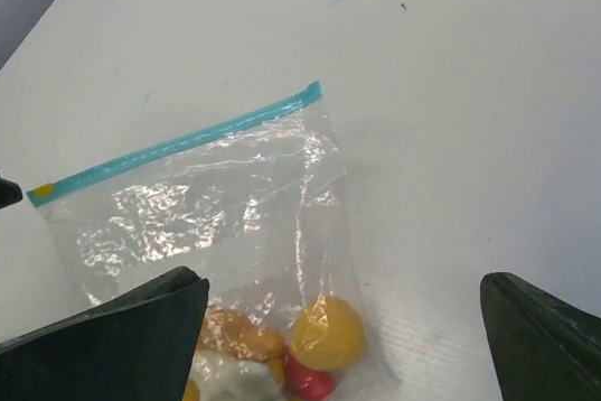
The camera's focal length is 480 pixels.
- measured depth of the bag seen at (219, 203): 0.427 metres
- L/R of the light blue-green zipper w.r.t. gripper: Left
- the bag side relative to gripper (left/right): Left
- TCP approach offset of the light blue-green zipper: 0.197 metres
